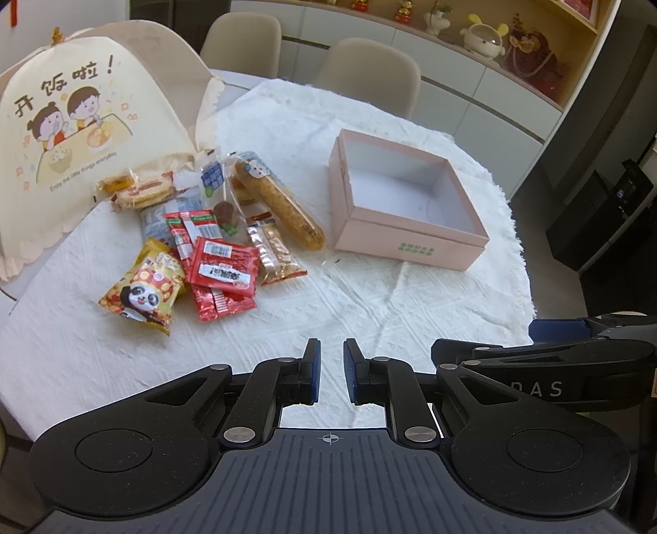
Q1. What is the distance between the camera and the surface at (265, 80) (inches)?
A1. approximately 27.9 in

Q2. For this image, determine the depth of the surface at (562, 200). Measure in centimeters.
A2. approximately 221.6 cm

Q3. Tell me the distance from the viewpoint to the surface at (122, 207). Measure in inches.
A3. approximately 13.1 in

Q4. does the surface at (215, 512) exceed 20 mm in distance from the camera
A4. yes

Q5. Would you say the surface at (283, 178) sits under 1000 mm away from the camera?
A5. yes

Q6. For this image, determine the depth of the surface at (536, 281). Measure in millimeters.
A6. approximately 1553 mm

